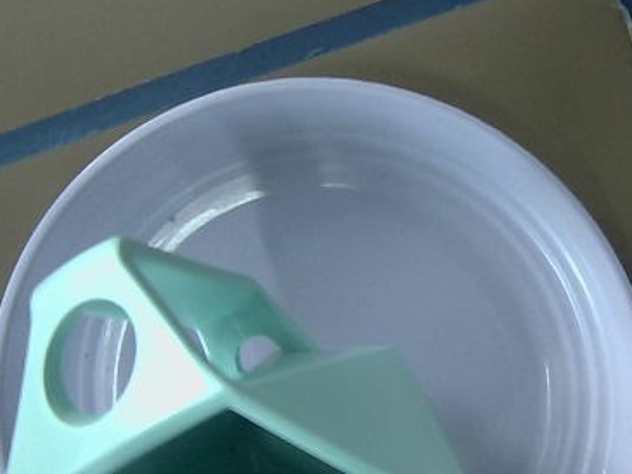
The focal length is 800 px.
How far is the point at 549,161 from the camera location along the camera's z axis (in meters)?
0.248

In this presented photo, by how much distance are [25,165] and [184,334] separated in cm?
16.0

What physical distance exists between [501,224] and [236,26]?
103 mm

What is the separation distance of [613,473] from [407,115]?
124mm

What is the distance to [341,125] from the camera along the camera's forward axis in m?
0.240

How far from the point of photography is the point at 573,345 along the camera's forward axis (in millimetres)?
239

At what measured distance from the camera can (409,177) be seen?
0.809ft

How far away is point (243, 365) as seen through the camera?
8.82 inches

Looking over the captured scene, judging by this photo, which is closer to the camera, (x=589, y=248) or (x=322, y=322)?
(x=589, y=248)

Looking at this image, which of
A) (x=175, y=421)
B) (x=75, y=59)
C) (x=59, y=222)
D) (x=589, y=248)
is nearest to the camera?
(x=175, y=421)

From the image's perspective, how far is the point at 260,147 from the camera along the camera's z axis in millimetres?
248

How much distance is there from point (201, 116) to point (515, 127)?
0.095m

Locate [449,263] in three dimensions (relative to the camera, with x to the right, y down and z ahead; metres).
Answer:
(0.042, 0.008, 0.251)

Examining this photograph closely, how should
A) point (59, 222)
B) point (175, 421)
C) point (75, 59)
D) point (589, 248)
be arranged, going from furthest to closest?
point (75, 59)
point (59, 222)
point (589, 248)
point (175, 421)

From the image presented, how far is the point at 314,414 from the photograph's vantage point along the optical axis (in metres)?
0.136

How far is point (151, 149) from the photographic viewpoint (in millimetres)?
245

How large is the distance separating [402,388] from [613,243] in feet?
0.341

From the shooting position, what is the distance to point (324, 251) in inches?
10.13

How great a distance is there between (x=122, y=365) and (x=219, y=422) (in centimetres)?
6.5

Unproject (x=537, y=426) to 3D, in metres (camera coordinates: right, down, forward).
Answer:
(0.070, 0.060, 0.247)

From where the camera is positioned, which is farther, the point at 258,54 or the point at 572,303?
the point at 258,54

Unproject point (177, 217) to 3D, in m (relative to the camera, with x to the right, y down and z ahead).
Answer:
(-0.043, -0.006, 0.258)

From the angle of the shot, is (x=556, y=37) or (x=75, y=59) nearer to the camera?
(x=556, y=37)
